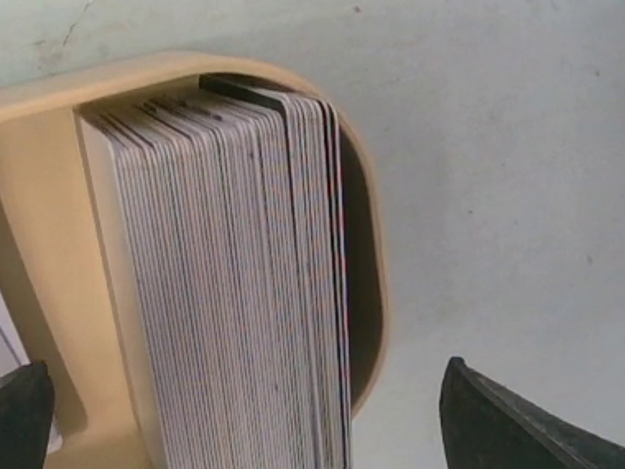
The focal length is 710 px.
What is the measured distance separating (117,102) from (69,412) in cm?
8.5

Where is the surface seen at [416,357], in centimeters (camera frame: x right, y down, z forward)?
(3.4, 4.1, 23.6)

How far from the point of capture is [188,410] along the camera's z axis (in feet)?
0.471

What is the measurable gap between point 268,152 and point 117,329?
0.078 meters

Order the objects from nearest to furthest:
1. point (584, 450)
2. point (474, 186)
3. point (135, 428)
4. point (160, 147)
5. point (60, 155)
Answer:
1. point (584, 450)
2. point (160, 147)
3. point (60, 155)
4. point (135, 428)
5. point (474, 186)

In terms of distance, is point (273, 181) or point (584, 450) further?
point (273, 181)

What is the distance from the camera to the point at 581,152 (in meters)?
0.234

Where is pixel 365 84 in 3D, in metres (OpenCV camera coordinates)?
(0.014, -0.040, 0.200)

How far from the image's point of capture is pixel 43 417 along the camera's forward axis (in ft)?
0.436

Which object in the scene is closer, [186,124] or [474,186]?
[186,124]

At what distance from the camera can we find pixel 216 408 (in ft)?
0.477

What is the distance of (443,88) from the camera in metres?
0.209

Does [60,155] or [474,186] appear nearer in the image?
[60,155]

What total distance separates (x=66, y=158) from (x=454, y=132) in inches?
4.37

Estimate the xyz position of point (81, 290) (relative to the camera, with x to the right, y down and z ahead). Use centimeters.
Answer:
(-6.0, 1.4, 17.9)

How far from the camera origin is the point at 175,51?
16.8 centimetres

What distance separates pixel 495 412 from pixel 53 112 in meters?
0.118

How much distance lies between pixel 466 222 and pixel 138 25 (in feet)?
0.374

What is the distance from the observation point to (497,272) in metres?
0.237

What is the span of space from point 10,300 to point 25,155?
0.119ft

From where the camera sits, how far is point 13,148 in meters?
0.163

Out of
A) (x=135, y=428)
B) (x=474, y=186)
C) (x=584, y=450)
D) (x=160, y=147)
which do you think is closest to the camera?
(x=584, y=450)

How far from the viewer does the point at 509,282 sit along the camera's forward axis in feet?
0.787
